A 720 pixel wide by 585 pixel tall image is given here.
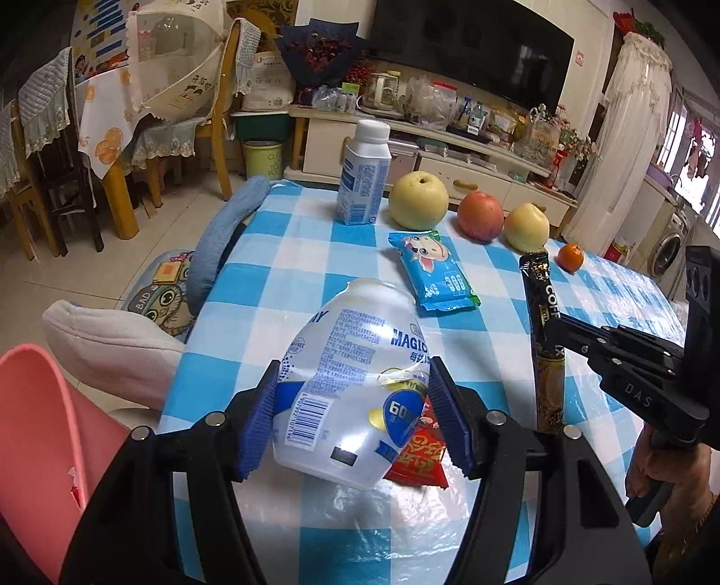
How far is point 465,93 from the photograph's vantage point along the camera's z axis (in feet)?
3.834

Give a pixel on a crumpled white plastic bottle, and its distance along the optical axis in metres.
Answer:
(356,382), 0.097 metres

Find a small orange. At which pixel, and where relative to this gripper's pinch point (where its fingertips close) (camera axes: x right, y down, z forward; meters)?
[570,258], offset (0.375, -0.097, 0.240)

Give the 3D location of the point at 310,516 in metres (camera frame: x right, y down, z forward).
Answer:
(-0.027, 0.134, 0.125)

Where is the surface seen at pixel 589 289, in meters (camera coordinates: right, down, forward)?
(0.421, -0.008, 0.364)

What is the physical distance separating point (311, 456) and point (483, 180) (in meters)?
1.524

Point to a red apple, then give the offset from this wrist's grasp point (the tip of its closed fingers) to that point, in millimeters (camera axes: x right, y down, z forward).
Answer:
(480, 216), offset (178, -145, 222)

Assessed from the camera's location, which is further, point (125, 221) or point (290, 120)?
point (290, 120)

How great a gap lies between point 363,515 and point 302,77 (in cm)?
145.2

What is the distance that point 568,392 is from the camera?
21.2 centimetres

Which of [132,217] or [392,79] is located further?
[392,79]

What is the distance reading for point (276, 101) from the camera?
108.4 cm

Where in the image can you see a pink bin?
(41, 427)

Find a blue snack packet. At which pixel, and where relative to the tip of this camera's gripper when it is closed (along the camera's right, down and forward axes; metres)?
(434, 270), offset (0.082, -0.059, 0.145)

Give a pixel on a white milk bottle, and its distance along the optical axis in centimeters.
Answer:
(365, 180), 30.9 centimeters

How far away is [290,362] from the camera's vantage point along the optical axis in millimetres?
109

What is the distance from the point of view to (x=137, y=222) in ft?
3.354

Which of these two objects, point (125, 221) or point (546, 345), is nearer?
point (546, 345)

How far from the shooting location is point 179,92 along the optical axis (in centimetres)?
68.1

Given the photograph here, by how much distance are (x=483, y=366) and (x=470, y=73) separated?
5.308 feet

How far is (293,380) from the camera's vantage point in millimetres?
100

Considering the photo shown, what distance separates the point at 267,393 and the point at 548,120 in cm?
185.7

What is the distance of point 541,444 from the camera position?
6.0 cm
